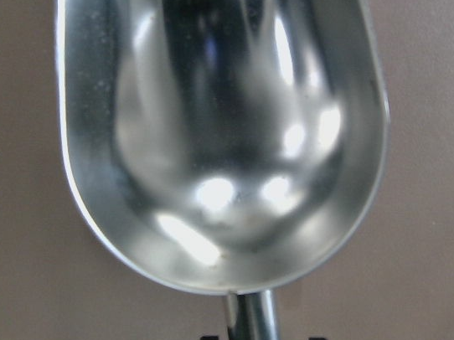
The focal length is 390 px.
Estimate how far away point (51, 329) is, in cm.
17.4
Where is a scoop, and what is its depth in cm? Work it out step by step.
Position in the image: (224, 108)
Opposite edges: (63, 150), (384, 150)
Size in the image = 384 - 63 = 321 px
True size ~ 12.4 cm
Depth = focal length * true size / size in the image = 390 * 12.4 / 321 = 15.1 cm
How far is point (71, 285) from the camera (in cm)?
17.0
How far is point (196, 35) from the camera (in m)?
0.142
